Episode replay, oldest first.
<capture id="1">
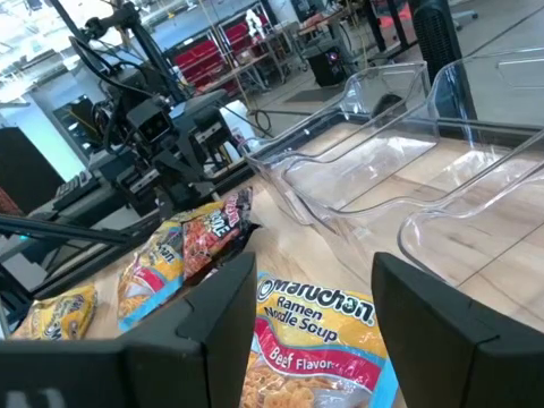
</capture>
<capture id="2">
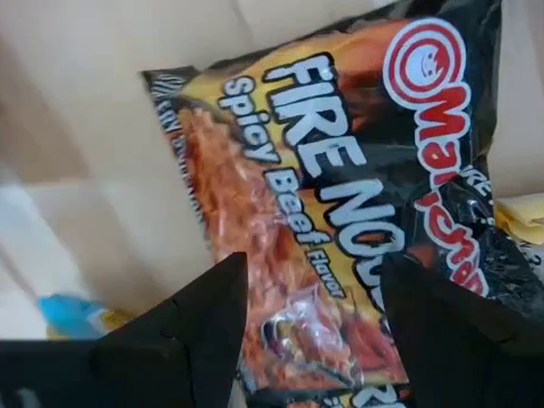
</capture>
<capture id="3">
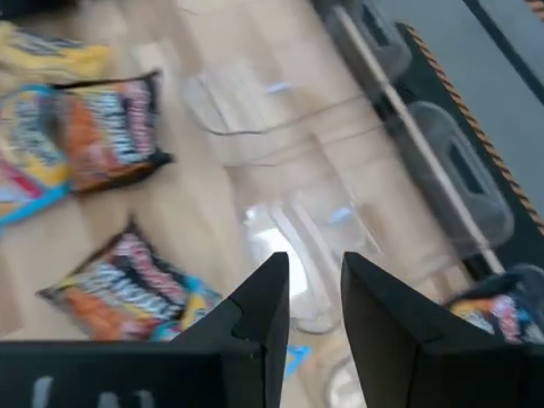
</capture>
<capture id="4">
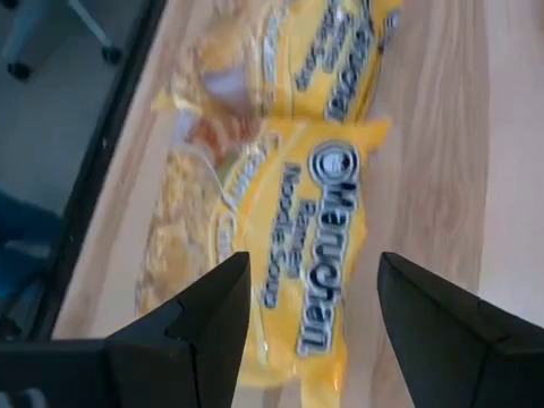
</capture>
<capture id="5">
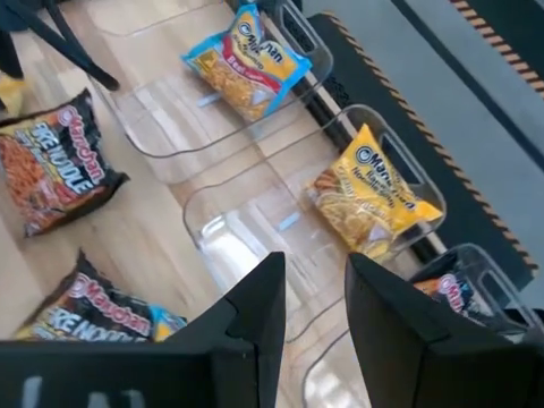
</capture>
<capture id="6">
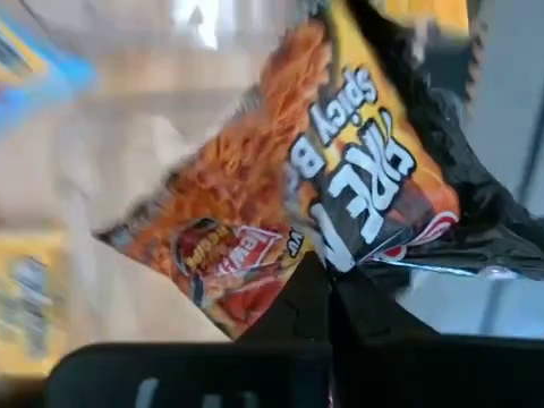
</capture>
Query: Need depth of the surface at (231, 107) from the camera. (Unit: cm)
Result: 29.7 centimeters
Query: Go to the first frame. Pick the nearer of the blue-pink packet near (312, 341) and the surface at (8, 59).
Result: the blue-pink packet near (312, 341)
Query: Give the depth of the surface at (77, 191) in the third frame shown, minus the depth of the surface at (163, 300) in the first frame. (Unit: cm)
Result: -6.5 centimeters
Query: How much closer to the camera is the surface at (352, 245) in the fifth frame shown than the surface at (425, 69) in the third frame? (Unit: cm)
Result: 104.2 centimeters
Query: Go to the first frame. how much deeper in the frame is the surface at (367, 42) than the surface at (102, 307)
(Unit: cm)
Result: 378.8 centimeters
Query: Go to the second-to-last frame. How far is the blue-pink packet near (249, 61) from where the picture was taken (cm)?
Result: 47.1 centimeters
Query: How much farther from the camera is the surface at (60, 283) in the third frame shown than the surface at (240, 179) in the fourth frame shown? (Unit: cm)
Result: 19.2 centimeters
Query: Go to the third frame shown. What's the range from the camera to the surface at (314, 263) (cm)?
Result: 43.8 centimeters
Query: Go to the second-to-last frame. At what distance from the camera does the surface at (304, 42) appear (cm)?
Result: 47.5 centimeters
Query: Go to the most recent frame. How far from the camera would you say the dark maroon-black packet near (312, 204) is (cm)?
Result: 9.6 centimeters
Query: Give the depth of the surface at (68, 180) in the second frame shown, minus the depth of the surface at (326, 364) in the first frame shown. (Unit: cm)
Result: -4.4 centimeters
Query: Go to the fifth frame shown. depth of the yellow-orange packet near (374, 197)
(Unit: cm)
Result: 42.7 centimeters
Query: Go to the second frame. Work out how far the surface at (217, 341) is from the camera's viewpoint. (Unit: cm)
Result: 7.2 centimeters
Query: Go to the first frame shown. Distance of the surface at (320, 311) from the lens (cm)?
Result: 23.2 centimeters
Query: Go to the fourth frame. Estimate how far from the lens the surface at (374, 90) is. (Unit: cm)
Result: 23.0 centimeters
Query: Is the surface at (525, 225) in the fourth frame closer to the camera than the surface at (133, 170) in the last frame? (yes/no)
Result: yes
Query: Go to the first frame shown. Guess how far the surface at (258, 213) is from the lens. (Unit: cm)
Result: 54.5 centimeters
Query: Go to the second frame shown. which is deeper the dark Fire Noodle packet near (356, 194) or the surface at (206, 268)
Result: the surface at (206, 268)
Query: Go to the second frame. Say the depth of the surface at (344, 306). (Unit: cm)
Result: 11.7 centimeters
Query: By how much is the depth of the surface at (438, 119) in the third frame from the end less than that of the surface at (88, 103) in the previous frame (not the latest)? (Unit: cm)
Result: 21.3 centimeters
